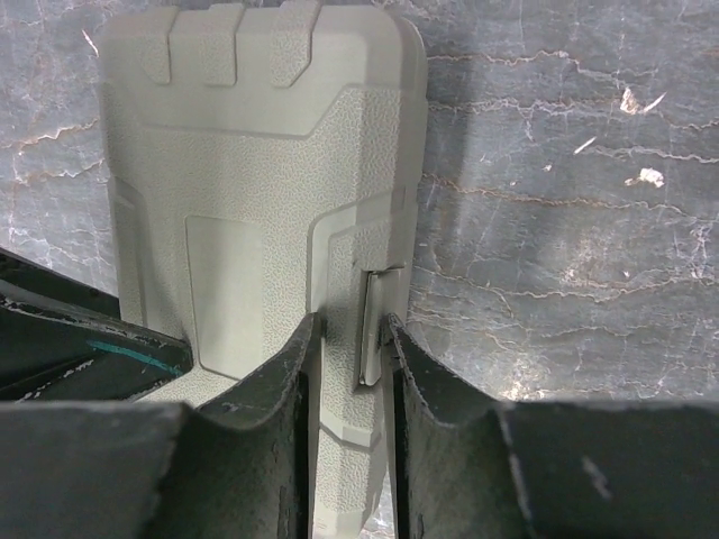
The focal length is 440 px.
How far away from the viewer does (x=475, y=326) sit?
180mm

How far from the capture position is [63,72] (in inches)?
8.84

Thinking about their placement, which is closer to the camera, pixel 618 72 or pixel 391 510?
pixel 618 72

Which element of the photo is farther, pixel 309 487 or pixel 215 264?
pixel 215 264

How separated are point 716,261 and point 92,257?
0.29 m

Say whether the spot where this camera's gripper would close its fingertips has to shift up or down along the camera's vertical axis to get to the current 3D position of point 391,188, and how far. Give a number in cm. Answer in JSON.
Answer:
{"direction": "up", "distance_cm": 4.2}

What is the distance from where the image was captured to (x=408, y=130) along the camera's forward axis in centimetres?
12.8

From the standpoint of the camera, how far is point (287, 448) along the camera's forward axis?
0.07 metres

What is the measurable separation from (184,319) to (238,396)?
105mm

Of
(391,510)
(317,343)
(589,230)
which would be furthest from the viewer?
(391,510)

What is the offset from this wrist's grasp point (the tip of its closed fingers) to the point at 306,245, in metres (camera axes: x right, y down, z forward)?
(-0.014, -0.026, -0.007)

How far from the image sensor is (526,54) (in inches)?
5.83

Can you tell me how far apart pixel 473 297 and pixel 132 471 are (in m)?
0.16

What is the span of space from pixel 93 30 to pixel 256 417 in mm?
229

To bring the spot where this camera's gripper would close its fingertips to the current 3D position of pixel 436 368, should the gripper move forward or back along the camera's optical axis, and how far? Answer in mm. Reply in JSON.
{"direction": "back", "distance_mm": 54}

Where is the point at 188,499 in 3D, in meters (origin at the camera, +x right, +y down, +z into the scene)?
(-0.016, 0.021, 0.040)

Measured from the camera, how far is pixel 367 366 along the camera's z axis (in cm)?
14.7

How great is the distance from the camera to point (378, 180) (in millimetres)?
128

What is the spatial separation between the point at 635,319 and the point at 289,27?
0.15 metres

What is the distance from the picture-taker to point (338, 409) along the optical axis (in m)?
0.15

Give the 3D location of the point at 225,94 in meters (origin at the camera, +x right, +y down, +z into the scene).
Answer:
(-0.042, -0.056, 0.138)

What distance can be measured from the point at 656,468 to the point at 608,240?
14.1 centimetres

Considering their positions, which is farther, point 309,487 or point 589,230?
point 589,230

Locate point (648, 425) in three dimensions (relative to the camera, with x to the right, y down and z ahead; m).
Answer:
(0.023, 0.012, 0.034)

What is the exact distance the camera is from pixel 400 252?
0.467 ft

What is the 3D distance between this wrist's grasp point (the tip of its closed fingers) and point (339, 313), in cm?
0.8

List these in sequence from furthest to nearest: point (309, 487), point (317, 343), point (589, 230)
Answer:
point (589, 230) > point (317, 343) > point (309, 487)
